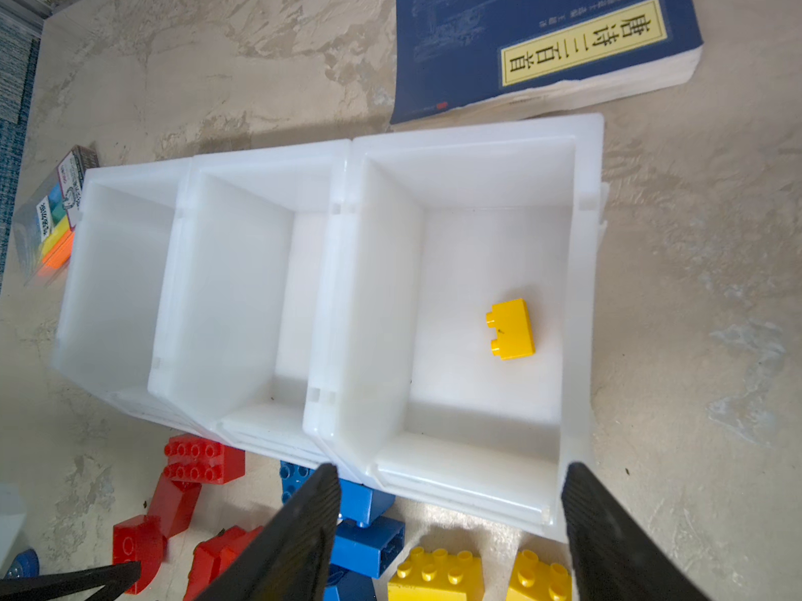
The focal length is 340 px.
the small yellow brick at (540, 582) lateral side vs the fingertips: right
gripper centering move for the book at (496, 57): right 1.3 inches, up 4.5 inches
lens-to-small yellow brick at (540, 582) distance: 7.2 inches
gripper tip distance to the blue lego at (367, 549): 6.0 inches
end effector lateral offset to the yellow lego at (506, 318): right 1.4 inches
Image-frame vertical shift to point the jaws at the small yellow brick at (540, 582): down
